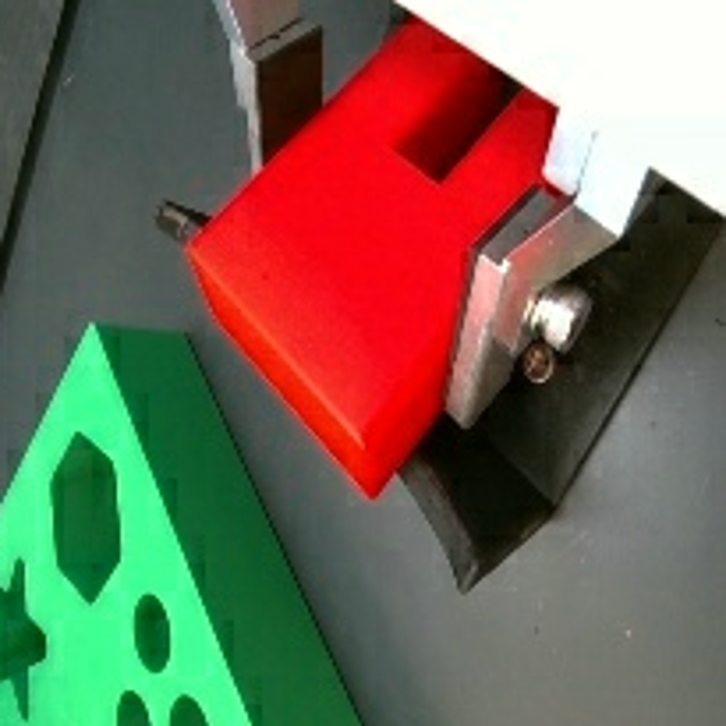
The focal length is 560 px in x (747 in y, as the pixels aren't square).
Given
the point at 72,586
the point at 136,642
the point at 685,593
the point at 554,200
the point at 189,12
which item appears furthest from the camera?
the point at 189,12

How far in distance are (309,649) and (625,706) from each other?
0.109m

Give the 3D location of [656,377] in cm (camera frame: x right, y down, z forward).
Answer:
(8.5, 0.3, 16.3)

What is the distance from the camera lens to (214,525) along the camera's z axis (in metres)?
0.209

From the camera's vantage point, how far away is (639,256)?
6.32 inches

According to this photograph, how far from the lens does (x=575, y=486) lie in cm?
17.4

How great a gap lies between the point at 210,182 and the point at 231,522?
12.0 cm

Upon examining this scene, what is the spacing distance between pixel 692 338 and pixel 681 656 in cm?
6.8

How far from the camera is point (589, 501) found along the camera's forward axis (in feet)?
0.562

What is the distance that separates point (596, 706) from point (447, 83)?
14.8 centimetres

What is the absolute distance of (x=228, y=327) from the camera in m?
0.154

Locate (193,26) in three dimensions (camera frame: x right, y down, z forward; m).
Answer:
(-0.082, -0.121, 0.267)

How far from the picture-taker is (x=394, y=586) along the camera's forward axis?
204mm

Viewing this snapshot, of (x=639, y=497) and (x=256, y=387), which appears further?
(x=256, y=387)

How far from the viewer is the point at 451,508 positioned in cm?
12.5

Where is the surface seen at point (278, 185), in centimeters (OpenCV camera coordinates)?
(-2.3, -3.6, 15.3)

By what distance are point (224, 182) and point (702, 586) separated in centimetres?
21.6

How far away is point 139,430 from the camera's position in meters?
0.208

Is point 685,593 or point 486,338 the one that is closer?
point 486,338

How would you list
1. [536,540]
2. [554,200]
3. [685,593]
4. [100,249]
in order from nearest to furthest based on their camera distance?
[554,200], [685,593], [536,540], [100,249]

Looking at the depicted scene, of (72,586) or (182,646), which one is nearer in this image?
(182,646)

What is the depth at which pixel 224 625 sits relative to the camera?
0.614 feet

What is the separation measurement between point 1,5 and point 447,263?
0.307 metres
